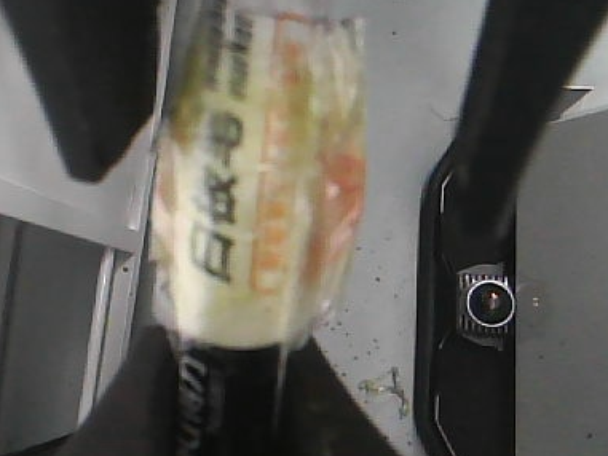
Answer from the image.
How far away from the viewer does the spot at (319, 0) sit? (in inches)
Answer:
3.3
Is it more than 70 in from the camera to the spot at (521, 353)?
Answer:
No.
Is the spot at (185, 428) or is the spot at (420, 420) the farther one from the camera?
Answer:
spot at (420, 420)
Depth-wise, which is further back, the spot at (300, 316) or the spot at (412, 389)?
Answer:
spot at (412, 389)
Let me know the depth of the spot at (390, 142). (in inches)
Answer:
40.9
